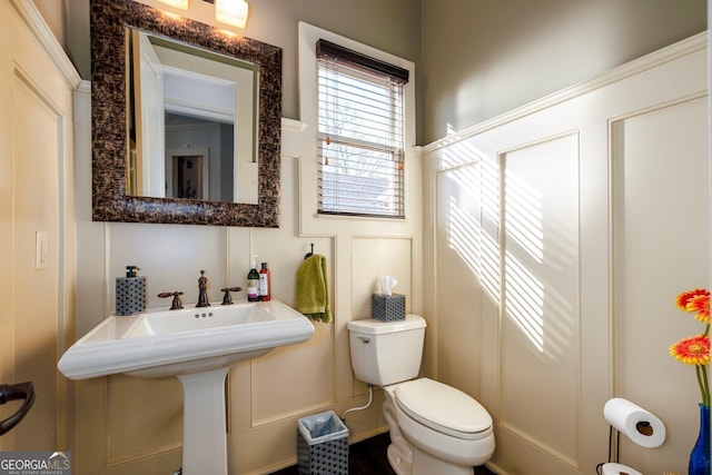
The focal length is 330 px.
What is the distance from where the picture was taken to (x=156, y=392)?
146cm

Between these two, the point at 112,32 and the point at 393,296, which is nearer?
the point at 112,32

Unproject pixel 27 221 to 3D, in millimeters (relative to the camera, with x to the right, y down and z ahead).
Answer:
(-988, -47, 984)

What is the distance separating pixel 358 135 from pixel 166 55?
3.37 feet

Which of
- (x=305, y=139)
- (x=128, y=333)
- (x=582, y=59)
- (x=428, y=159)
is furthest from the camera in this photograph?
(x=428, y=159)

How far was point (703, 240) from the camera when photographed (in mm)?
1018

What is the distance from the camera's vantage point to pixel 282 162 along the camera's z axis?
1740 mm

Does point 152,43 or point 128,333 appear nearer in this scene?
point 128,333

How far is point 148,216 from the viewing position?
1.42 metres

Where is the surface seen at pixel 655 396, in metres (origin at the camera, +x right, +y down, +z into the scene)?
(1.04, 0.55, 1.13)

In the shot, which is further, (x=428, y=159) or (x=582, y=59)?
(x=428, y=159)

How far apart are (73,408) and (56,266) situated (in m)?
0.60

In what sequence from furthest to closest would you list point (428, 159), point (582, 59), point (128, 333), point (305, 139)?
1. point (428, 159)
2. point (305, 139)
3. point (582, 59)
4. point (128, 333)

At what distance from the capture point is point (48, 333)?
1.13m

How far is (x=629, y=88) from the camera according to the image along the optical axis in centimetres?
118

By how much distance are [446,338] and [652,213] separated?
3.92 ft

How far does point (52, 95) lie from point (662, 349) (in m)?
2.26

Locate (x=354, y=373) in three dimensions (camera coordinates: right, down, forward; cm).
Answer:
(-1, 78, 189)

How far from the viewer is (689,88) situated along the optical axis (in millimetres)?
1043

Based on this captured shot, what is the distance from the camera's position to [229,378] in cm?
158

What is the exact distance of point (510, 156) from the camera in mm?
1612

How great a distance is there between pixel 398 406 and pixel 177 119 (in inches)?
65.6

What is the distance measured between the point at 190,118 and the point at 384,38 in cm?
130
